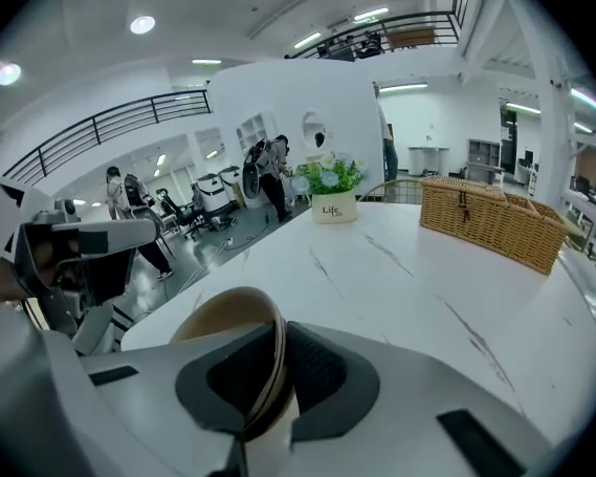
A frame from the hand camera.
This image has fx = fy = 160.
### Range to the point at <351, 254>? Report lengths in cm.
It's 28.1 cm away.

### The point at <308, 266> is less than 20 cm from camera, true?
Nope.

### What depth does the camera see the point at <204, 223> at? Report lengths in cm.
It's 314.1 cm away.

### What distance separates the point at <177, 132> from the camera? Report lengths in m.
2.926 m.

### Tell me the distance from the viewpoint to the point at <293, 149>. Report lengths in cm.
I'd estimate 277.4 cm.

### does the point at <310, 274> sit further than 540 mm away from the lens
Nope.

